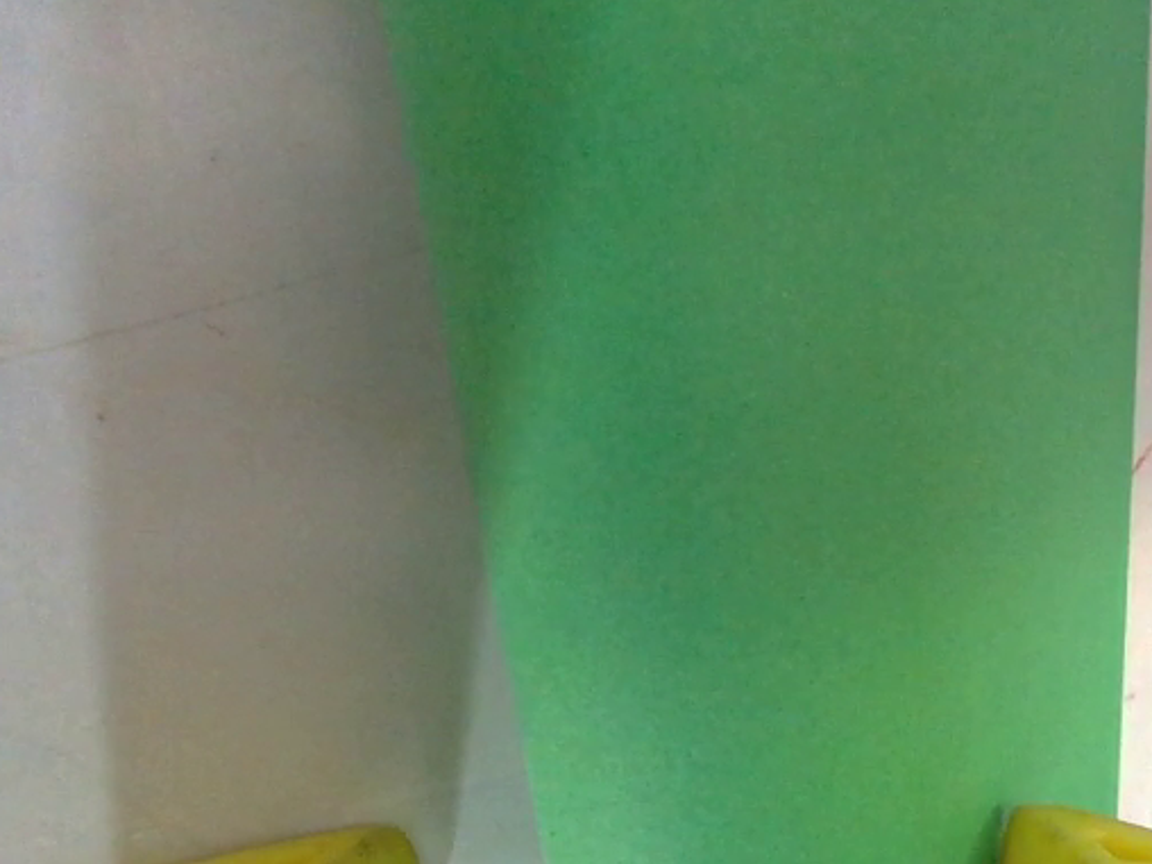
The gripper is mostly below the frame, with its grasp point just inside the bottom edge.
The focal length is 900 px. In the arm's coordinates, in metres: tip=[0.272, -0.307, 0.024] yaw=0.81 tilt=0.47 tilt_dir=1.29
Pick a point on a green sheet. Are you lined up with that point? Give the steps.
Green sheet: at (788, 246)
Spot straight below the gripper: (676, 837)
Error right in the picture ≈ 0.012 m
Error up in the picture ≈ 0.061 m
Picture right, in the arm's axes = (cos(yaw), sin(yaw)) = (cos(0.81), sin(0.81)) = (0.689, 0.724)
Picture up, in the arm's axes = (-sin(yaw), cos(yaw)) = (-0.724, 0.689)
Move = error right × picture right + error up × picture up = 0.012 × (0.689, 0.724) + 0.061 × (-0.724, 0.689) = (-0.036, 0.051) m
Target = tip + move = (0.272, -0.307) + (-0.036, 0.051) = (0.236, -0.256) m
Length of the move = √((-0.036)² + 0.051²) = 0.062 m
Lined up (within 0.02 m)? 0.062 ≥ 0.02, so no
